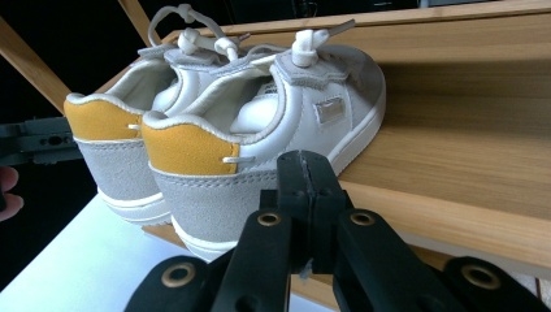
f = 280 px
**Question:** Between pixel (533, 134) and pixel (190, 163), what's closest to the camera?
**Answer:** Pixel (190, 163)

**Question:** Checking: how far is pixel (502, 198) from pixel (61, 83) (meters)?
**Answer:** Approximately 0.372 m

**Question:** Which of these two is further from the camera: pixel (61, 83), pixel (502, 198)?
**Answer:** Pixel (61, 83)

**Question:** What's the extra depth of pixel (498, 51) beyond pixel (384, 187) (meters)?
**Answer:** Approximately 0.050 m

